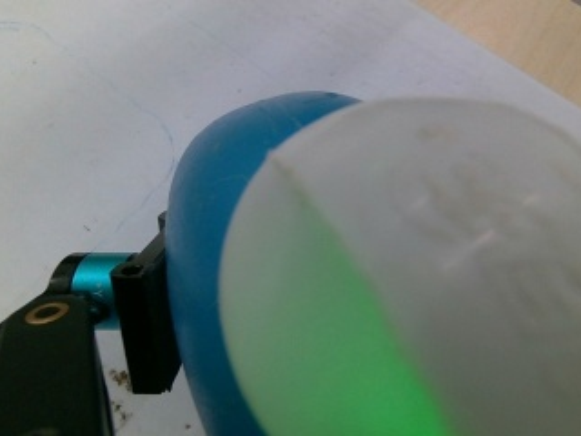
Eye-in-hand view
farther of the spot at pixel (554, 20) and the frosted white cap at pixel (469, 273):
the spot at pixel (554, 20)
the spot at pixel (549, 91) depth value:
26.6 centimeters
distance camera to the spot at pixel (389, 68):
26.9 centimeters
the spot at pixel (209, 304) compared to the spot at pixel (71, 115), nearer:
the spot at pixel (209, 304)
the spot at pixel (187, 46) distance from lens:
27.2 centimeters
